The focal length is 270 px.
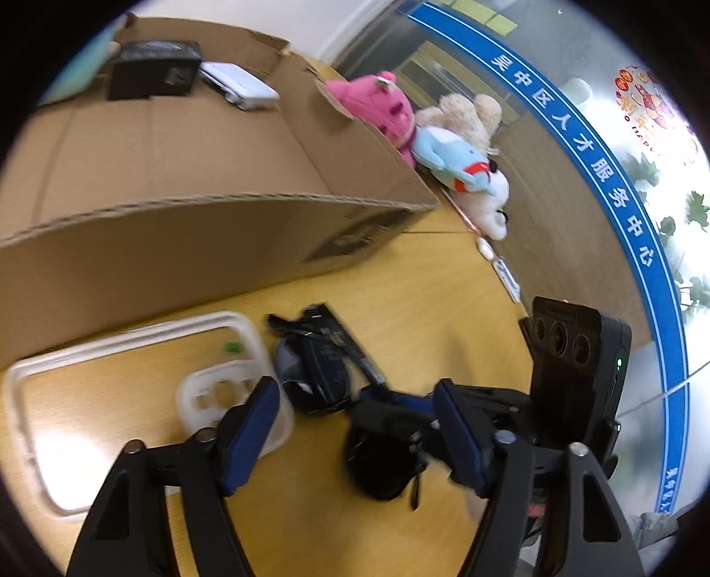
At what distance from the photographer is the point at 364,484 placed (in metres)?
0.130

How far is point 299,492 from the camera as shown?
118 millimetres

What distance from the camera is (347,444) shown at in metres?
0.147

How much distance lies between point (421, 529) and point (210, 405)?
17.2 centimetres

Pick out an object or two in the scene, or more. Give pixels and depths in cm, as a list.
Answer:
- phone case (133, 355): 9.5 cm

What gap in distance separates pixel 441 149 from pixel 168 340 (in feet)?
1.616

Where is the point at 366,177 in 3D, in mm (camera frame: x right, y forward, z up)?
(9, 224, 115)

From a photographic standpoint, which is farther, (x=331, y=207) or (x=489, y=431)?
(x=331, y=207)

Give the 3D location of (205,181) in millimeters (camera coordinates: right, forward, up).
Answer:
(-108, 158, 89)

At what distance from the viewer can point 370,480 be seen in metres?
0.129

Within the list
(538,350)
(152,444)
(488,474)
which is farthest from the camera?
(538,350)

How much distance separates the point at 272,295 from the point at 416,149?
15.78 inches

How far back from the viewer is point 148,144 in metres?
0.133

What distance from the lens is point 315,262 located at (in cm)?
16.2

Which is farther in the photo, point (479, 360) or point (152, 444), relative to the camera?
point (479, 360)

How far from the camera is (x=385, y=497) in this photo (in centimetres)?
13.0

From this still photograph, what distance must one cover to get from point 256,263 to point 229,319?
0.129ft

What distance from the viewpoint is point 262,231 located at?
93 mm
